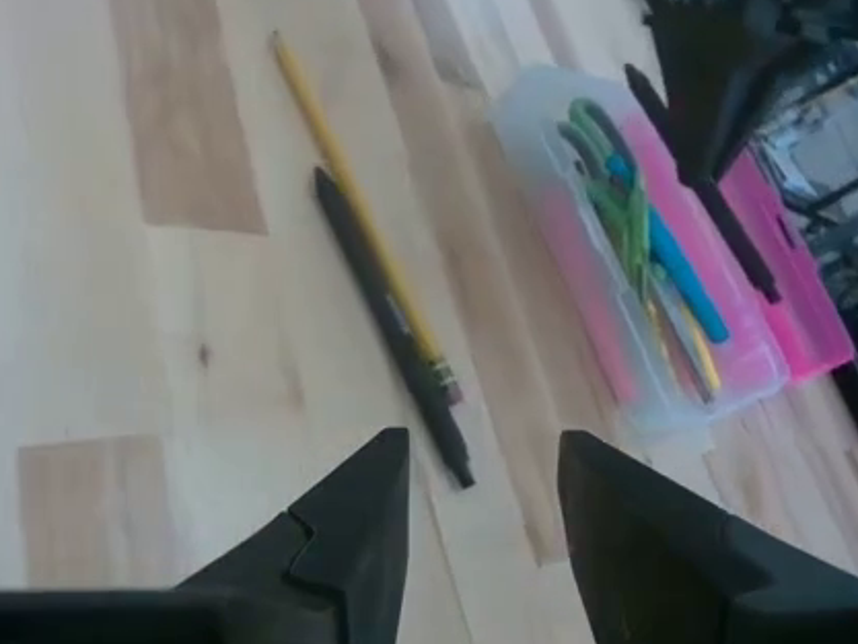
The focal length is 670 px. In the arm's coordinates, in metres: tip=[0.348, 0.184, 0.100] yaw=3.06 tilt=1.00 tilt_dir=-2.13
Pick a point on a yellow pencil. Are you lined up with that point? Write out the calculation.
Yellow pencil: at (291, 68)
Going straight down, the gripper lands at: (216, 561)
Error right in the picture ≈ 0.004 m
Error up in the picture ≈ 0.217 m
Picture right, in the arm's axes = (cos(yaw), sin(yaw)) = (cos(3.06), sin(3.06)) = (-0.997, 0.082)
Picture up, in the arm's axes = (-sin(yaw), cos(yaw)) = (-0.082, -0.997)
Move = error right × picture right + error up × picture up = 0.004 × (-0.997, 0.082) + 0.217 × (-0.082, -0.997) = (-0.022, -0.216) m
Goal = tip + move = (0.348, 0.184) + (-0.022, -0.216) = (0.326, -0.032) m
Distance to move = √((-0.022)² + (-0.216)²) = 0.217 m
Lined up (within 0.02 m)? 0.217 ≥ 0.02, so no
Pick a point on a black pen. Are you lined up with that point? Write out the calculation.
Black pen: at (369, 274)
Going straight down, the gripper lands at: (216, 561)
Error right in the picture ≈ 0.048 m
Error up in the picture ≈ 0.118 m
Picture right, in the arm's axes = (cos(yaw), sin(yaw)) = (cos(3.06), sin(3.06)) = (-0.997, 0.082)
Picture up, in the arm's axes = (-sin(yaw), cos(yaw)) = (-0.082, -0.997)
Move = error right × picture right + error up × picture up = 0.048 × (-0.997, 0.082) + 0.118 × (-0.082, -0.997) = (-0.058, -0.114) m
Goal = tip + move = (0.348, 0.184) + (-0.058, -0.114) = (0.290, 0.070) m
Distance to move = √((-0.058)² + (-0.114)²) = 0.128 m
Lined up (within 0.02 m)? 0.128 ≥ 0.02, so no
